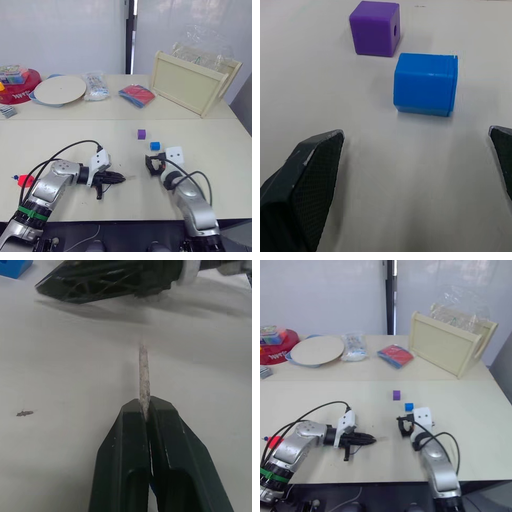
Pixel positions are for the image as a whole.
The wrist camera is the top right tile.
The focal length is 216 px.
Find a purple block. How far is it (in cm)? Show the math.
Location: (375, 27)
Opposite edges: (373, 55), (376, 2)
Size in pixels = √((376 - 373)² + (55 - 2)²) = 53 px
Physical size ≈ 3.7 cm
Depth = focal length × physical size / size in pixels = 216 × 3.7 / 53 = 15.1 cm
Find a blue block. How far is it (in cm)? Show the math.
Location: (426, 90)
Opposite edges: (393, 82), (456, 86)
Size in pixels = √((456 - 393)² + (86 - 82)²) = 63 px
Physical size ≈ 3.0 cm
Depth = focal length × physical size / size in pixels = 216 × 3.0 / 63 = 10.3 cm
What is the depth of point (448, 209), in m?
0.089
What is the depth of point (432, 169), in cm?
10.0
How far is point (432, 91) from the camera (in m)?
0.104
